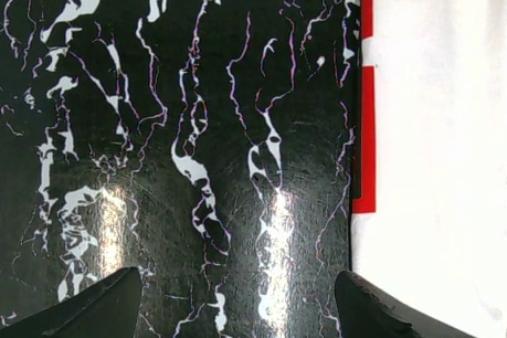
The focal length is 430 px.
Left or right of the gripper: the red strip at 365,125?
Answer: right
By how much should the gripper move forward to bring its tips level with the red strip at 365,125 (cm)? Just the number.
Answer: 17.4
